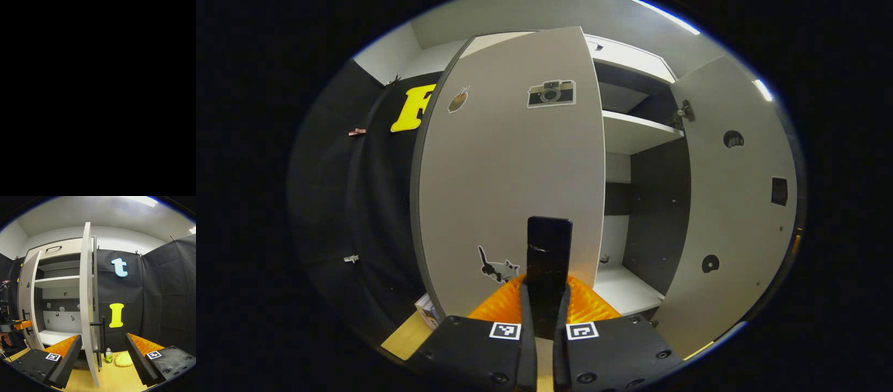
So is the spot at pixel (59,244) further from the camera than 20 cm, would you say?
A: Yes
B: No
A
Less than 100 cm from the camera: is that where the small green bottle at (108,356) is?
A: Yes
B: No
A
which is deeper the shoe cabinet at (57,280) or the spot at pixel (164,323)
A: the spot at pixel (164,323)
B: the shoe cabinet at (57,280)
A
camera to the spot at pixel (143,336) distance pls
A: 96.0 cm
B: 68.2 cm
B
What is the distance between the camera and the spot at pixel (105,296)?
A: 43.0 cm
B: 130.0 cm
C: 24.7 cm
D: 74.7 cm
D
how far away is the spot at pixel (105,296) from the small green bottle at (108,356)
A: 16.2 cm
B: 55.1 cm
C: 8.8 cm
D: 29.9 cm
B
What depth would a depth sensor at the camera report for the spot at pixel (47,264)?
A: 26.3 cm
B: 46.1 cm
B
